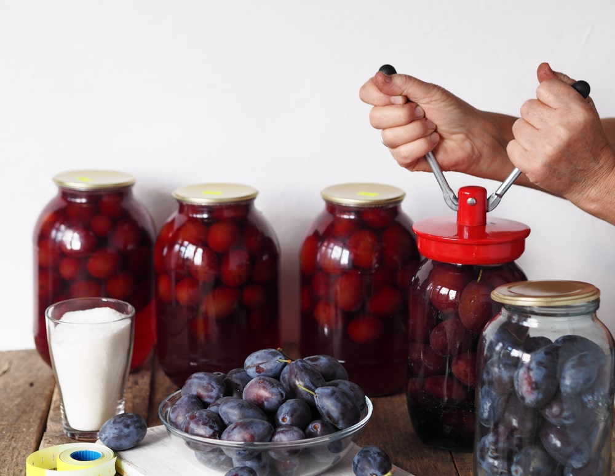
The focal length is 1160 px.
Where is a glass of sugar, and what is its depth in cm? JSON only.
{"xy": [90, 360], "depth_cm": 106.7}
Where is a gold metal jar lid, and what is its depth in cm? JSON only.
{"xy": [545, 293], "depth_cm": 91.2}
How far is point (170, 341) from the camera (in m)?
1.209
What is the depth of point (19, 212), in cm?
132.5
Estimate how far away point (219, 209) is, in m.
1.191
